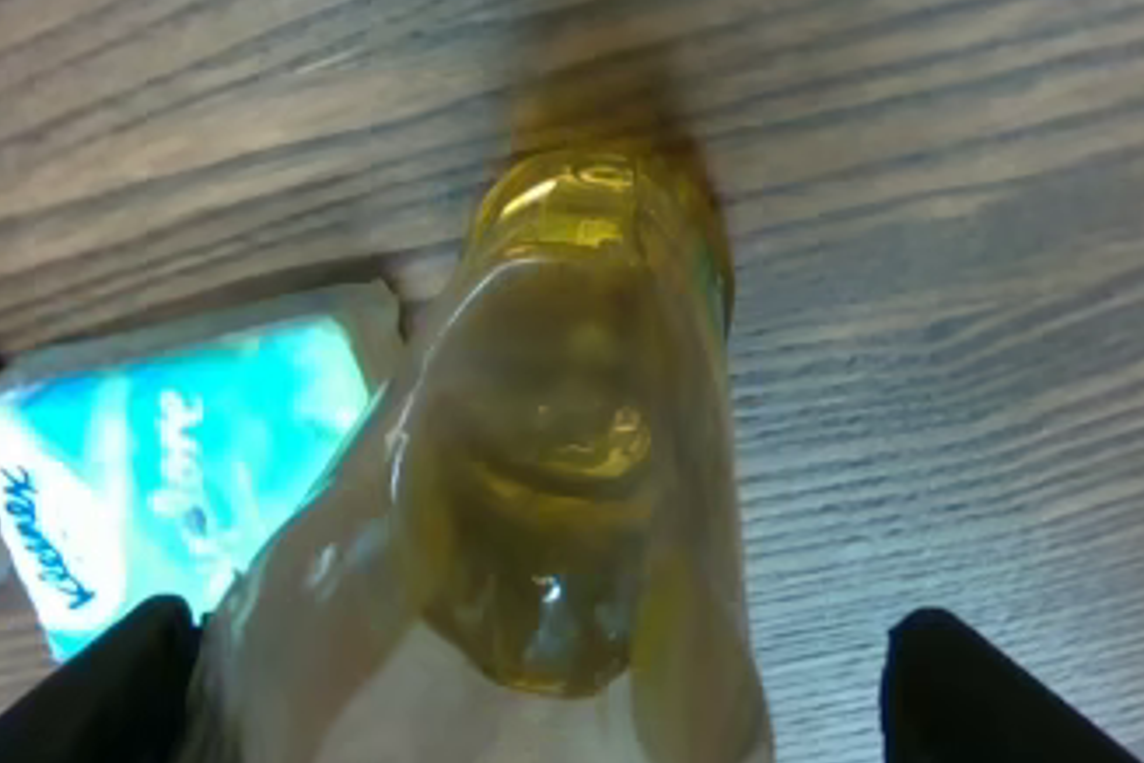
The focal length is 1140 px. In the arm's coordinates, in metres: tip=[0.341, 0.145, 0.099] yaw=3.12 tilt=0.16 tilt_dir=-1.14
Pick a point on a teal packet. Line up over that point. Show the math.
Teal packet: pixel (155, 439)
Where the gripper would land: (631, 276)
Error right in the picture ≈ -0.076 m
Error up in the picture ≈ -0.021 m
Picture right, in the arm's axes = (cos(yaw), sin(yaw)) = (cos(3.12), sin(3.12)) = (-1.000, 0.022)
Picture up, in the arm's axes = (-sin(yaw), cos(yaw)) = (-0.022, -1.000)
Move = error right · picture right + error up · picture up = -0.076 · (-1.000, 0.022) + (-0.021) · (-0.022, -1.000) = (0.076, 0.019) m
Goal = tip + move = (0.341, 0.145) + (0.076, 0.019) = (0.417, 0.164) m
Distance to move = √(0.076² + 0.019²) = 0.078 m
Lined up before the move (within 0.02 m)? 0.078 ≥ 0.02, so no
